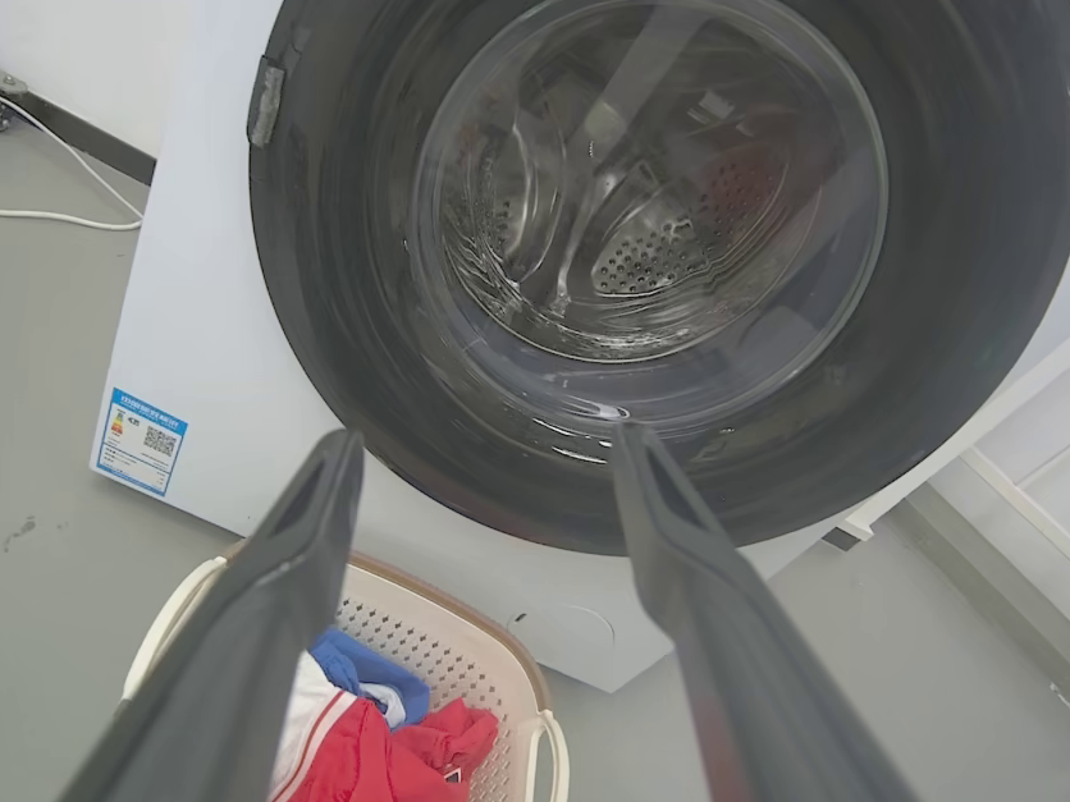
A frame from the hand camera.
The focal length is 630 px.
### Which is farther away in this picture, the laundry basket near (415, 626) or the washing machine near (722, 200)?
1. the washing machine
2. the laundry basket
2

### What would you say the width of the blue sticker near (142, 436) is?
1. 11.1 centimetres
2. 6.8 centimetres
2

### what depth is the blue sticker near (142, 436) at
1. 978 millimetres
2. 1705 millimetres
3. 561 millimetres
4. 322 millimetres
3

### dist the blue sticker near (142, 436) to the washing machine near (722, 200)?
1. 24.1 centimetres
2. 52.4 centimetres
2

